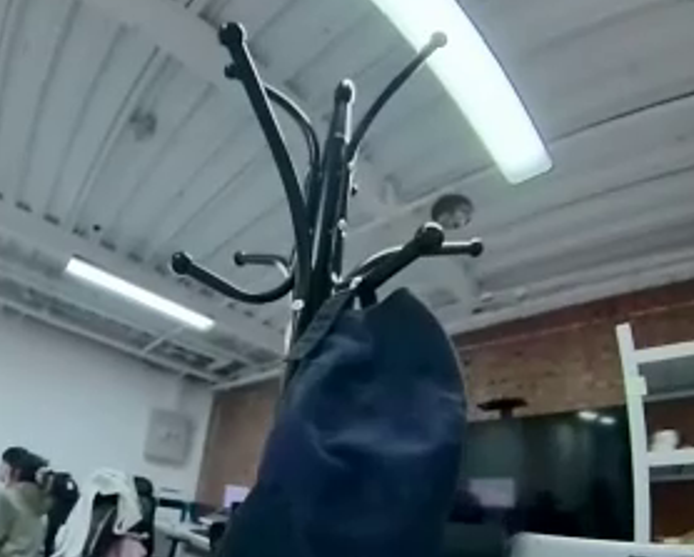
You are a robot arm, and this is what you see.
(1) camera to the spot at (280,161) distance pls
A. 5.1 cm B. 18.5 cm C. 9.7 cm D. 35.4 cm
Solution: D
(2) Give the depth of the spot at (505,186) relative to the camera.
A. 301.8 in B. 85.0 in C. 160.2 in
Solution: B
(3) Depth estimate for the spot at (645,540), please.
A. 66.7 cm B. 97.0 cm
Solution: B
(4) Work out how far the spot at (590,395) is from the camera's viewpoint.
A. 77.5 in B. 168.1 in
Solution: A
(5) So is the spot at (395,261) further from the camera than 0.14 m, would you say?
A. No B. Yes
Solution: B
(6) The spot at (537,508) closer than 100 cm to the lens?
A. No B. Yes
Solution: A
